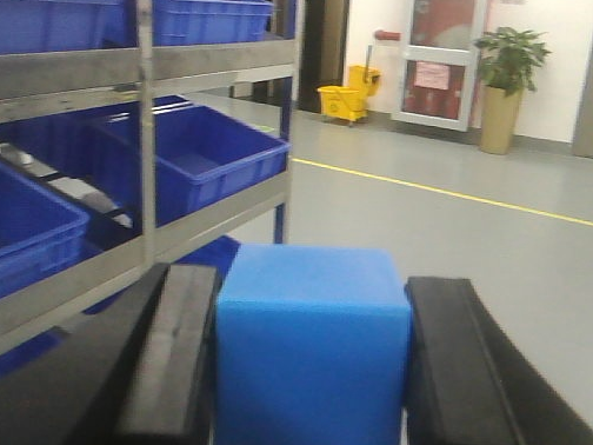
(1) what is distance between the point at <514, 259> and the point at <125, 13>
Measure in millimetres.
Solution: 2117 mm.
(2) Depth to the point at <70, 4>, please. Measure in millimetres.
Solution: 994 mm.
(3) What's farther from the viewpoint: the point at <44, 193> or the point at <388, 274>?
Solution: The point at <44, 193>.
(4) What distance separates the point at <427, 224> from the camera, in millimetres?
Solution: 3014 mm.
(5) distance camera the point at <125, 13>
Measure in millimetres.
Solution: 1147 mm.
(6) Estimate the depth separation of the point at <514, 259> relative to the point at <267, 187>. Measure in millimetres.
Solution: 967 mm.
